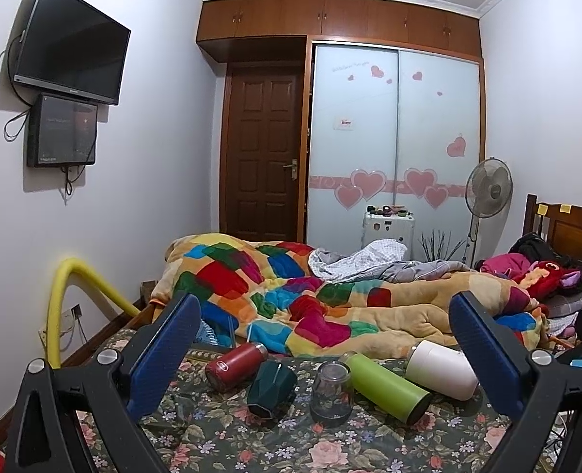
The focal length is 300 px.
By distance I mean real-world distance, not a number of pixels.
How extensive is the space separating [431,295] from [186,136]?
220.0 cm

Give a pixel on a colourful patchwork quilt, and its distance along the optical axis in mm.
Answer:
[305,294], 966 mm

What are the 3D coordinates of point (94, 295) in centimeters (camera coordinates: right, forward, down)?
(-103.3, 129.6, 33.0)

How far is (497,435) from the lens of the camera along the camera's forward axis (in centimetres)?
30.6

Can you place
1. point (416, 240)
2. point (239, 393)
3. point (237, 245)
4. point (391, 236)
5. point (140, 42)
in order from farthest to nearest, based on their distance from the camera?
point (416, 240) → point (391, 236) → point (140, 42) → point (237, 245) → point (239, 393)

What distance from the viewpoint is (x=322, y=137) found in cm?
221.2

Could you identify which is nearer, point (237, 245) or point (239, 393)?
point (239, 393)

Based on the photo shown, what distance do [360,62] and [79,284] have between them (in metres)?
2.420

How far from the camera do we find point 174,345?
9.7cm

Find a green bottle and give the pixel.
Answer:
(387,386)

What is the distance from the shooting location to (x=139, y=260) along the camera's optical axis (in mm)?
1759

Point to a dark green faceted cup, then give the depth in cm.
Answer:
[272, 389], 42.1 cm

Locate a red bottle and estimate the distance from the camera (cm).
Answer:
(236, 366), 48.7 cm

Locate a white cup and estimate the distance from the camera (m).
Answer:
(443, 370), 0.414 m

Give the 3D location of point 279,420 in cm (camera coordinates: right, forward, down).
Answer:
(-2.6, 41.4, 29.7)

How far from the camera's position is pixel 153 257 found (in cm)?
194.1

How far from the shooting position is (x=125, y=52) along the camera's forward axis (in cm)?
117.7

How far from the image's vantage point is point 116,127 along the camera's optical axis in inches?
54.34

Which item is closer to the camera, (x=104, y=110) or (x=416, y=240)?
(x=104, y=110)

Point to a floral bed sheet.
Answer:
(276, 464)

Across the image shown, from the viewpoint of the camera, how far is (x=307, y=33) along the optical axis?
1975 millimetres

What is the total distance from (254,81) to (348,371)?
291.4 cm

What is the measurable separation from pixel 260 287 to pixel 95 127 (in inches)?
41.97
